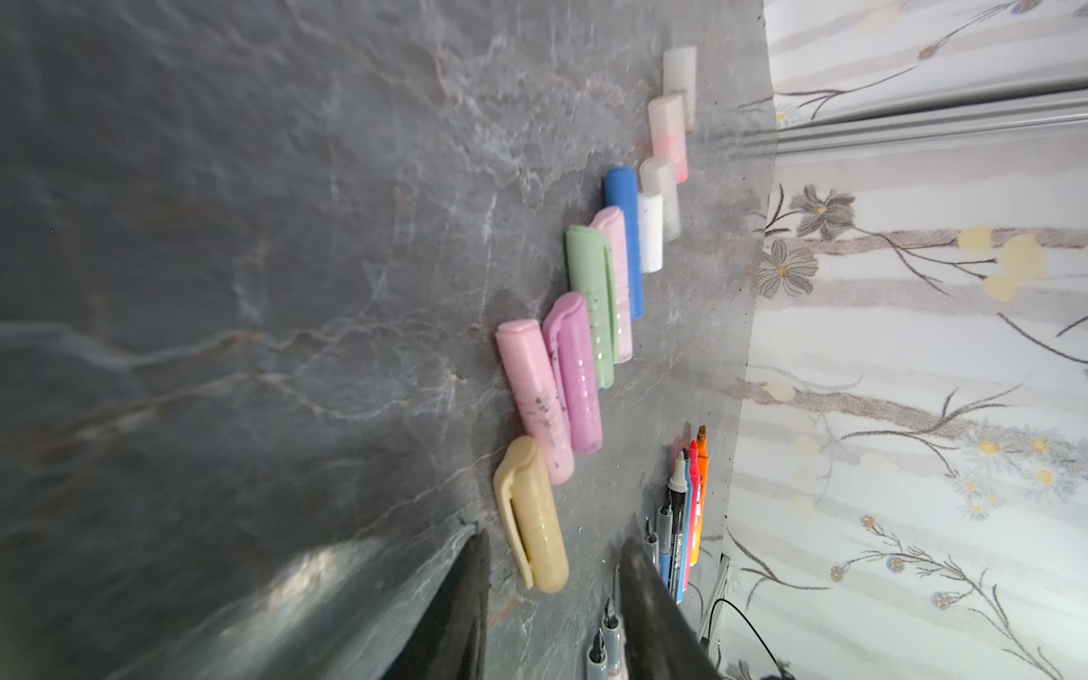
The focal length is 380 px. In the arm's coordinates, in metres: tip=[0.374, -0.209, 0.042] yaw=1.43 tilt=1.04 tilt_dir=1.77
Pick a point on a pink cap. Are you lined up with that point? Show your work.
Pink cap: pixel (568, 341)
Spot straight below the gripper: (474, 515)
Offset right in the image ≈ 0.035 m
Offset up in the image ≈ 0.042 m
Image right, in the arm's axes = (cos(yaw), sin(yaw)) = (cos(1.43), sin(1.43)) = (0.140, 0.990)
Image up, in the arm's axes = (-sin(yaw), cos(yaw)) = (-0.990, 0.140)
Move = offset right · image right + offset up · image up = 0.035 · (0.140, 0.990) + 0.042 · (-0.990, 0.140) = (-0.037, 0.041) m
Target = tip + move = (0.374, -0.209) + (-0.037, 0.041) = (0.337, -0.168) m
Length of the move = √((-0.037)² + 0.041²) = 0.055 m
Lined up (within 0.02 m)? 0.055 ≥ 0.02, so no
